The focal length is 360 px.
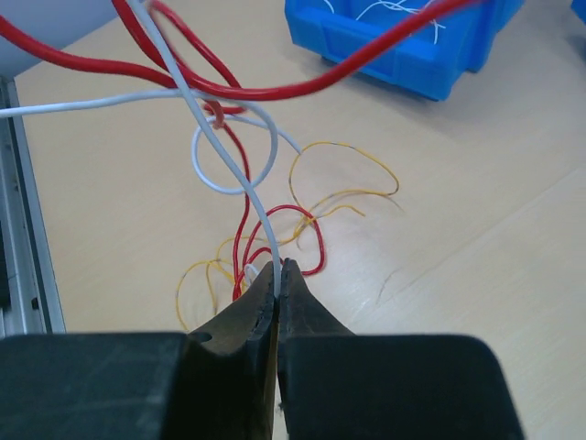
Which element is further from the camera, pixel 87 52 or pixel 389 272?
pixel 87 52

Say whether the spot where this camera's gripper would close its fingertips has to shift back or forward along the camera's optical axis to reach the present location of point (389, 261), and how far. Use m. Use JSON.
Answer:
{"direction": "forward", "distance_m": 0.090}

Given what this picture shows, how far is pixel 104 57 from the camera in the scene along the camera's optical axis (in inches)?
16.92

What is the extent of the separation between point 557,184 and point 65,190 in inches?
16.00

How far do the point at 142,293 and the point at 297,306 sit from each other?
21.3 cm

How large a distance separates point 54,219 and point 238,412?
1.135 ft

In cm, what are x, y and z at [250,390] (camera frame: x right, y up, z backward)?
(-0.7, -2.5, -5.3)

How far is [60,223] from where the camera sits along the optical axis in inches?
12.76

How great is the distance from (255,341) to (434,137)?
0.825ft

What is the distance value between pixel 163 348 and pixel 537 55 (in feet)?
1.183

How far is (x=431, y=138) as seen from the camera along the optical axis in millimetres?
275

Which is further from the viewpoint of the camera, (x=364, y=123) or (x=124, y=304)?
(x=364, y=123)

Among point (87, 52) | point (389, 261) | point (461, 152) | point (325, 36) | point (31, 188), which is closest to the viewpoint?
point (389, 261)

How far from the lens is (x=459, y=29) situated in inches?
8.79

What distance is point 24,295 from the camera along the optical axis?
293 mm

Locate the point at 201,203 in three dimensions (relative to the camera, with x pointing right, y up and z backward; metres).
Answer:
(-0.076, 0.016, -0.297)

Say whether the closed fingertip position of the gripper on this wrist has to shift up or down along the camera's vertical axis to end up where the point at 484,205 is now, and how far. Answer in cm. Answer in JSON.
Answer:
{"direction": "up", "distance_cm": 3.1}

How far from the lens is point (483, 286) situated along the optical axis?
0.218 meters

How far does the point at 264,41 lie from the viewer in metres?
0.374

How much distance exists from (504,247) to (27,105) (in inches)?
20.19

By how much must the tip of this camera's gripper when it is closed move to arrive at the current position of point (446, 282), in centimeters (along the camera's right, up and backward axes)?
(10.0, -1.8, -7.6)

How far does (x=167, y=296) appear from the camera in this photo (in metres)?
0.265

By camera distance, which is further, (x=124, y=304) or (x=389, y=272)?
(x=124, y=304)

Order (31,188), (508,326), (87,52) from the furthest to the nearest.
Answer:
(87,52)
(31,188)
(508,326)

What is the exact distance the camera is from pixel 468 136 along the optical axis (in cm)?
26.9

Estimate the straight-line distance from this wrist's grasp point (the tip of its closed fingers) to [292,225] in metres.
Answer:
0.120

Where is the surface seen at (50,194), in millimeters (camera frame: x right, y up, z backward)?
(-234, 27, -344)
